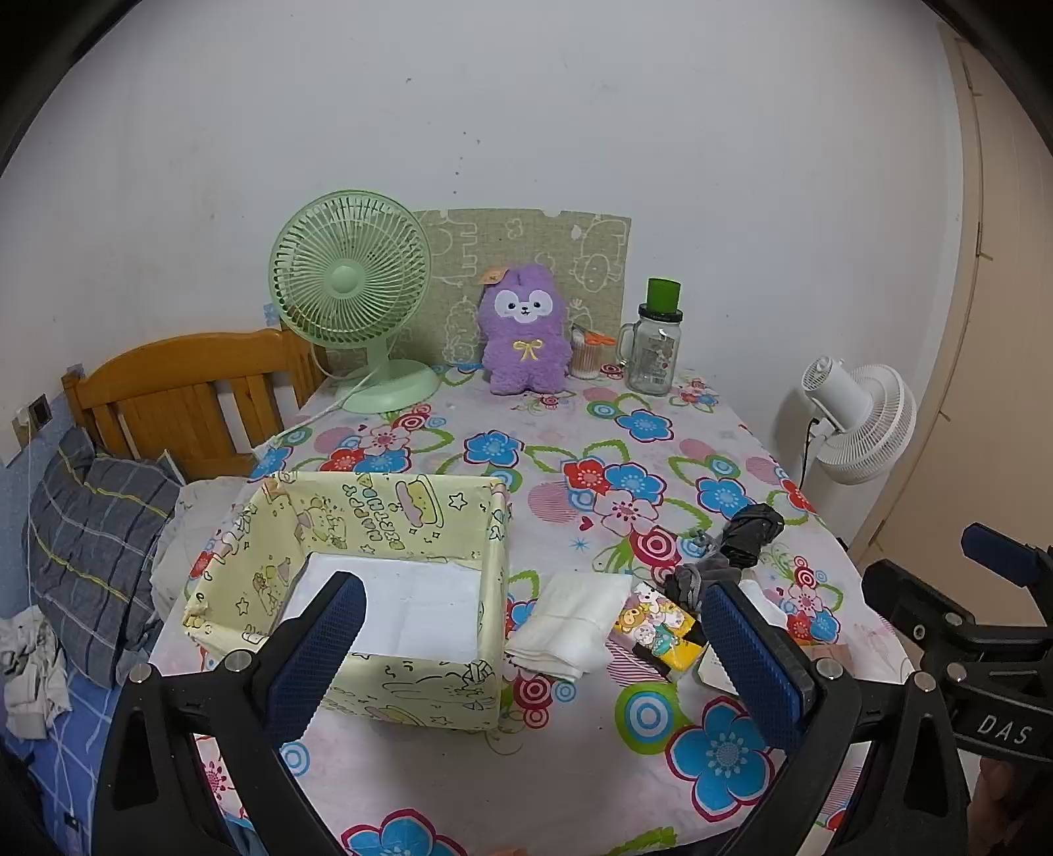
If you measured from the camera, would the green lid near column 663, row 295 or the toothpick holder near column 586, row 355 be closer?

The green lid

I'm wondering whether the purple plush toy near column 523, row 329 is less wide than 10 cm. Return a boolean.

False

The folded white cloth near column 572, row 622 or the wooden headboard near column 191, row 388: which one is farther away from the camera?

The wooden headboard

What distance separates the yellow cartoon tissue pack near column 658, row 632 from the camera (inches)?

About 10.4 in

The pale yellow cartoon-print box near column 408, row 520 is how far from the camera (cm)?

About 31.1 cm

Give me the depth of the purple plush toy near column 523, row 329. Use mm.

About 592 mm

